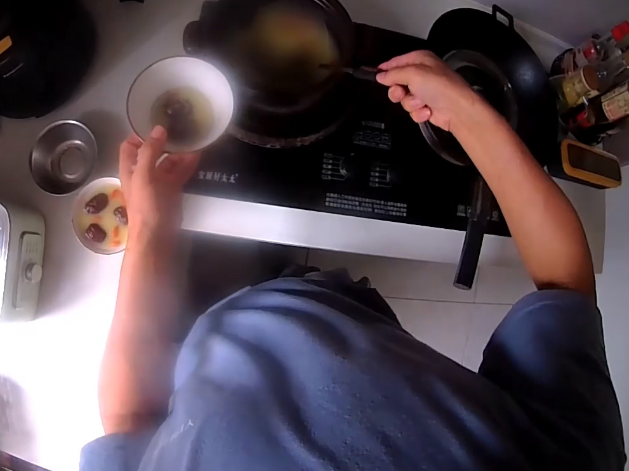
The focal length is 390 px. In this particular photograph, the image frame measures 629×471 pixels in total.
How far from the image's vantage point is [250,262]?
1.319 meters

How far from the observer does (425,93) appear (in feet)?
1.325

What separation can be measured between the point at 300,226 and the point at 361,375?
16.25 inches

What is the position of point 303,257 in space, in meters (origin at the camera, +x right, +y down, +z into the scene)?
(-0.042, 0.086, 1.522)

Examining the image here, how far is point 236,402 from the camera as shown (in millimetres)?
290

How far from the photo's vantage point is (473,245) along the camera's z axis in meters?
0.573

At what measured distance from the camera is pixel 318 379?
294mm

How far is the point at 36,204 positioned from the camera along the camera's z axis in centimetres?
57.4

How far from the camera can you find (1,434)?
0.602 meters

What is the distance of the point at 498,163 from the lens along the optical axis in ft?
1.252

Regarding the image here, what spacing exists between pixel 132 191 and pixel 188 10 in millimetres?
517

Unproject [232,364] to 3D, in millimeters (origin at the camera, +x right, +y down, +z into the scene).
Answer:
(-76, 129, 367)

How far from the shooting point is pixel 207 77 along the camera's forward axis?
416 millimetres

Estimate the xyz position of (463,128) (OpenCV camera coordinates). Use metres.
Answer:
(0.166, -0.108, 0.393)
